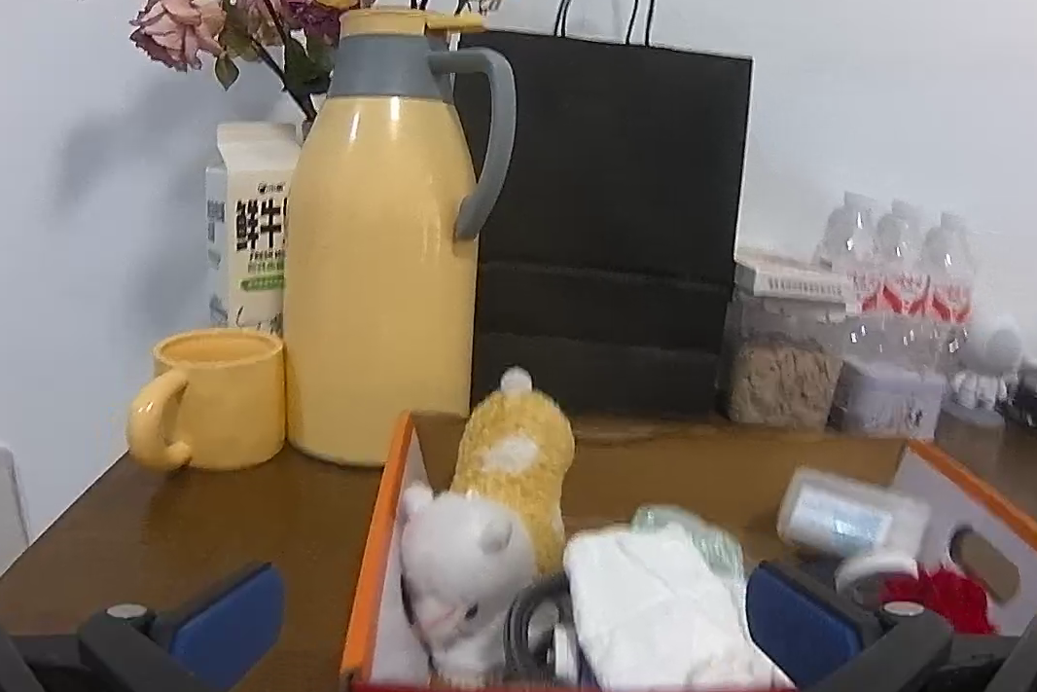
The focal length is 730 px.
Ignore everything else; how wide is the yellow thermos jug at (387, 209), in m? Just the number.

0.130

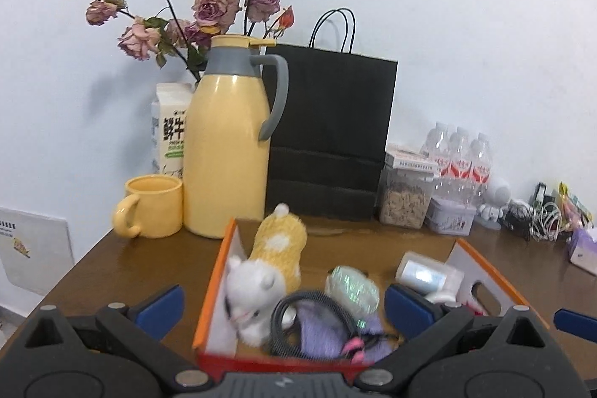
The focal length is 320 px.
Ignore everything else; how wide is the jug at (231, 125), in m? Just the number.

0.130

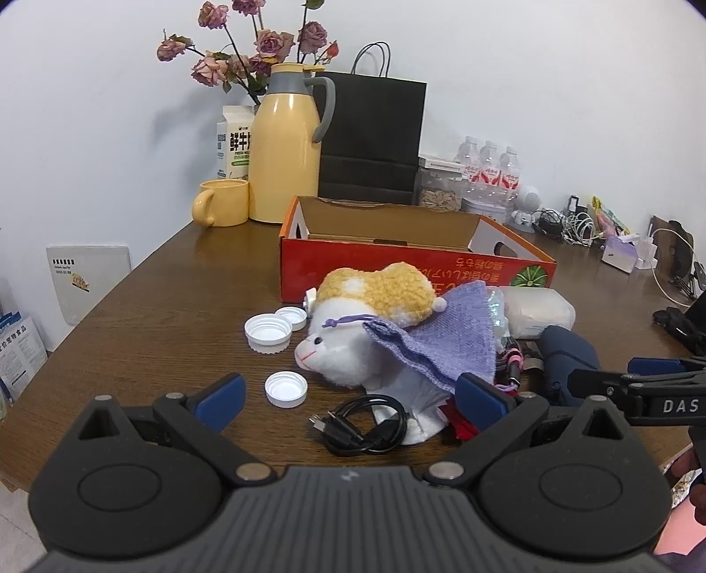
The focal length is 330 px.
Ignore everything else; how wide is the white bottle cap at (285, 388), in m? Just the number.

0.030

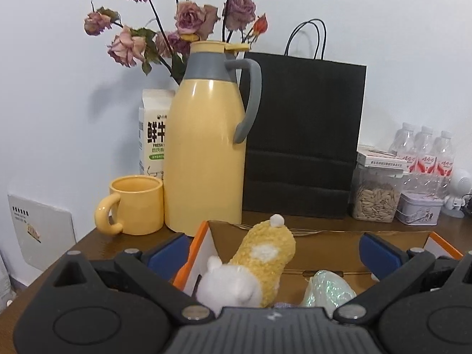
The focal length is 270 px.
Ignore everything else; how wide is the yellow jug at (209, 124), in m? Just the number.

0.126

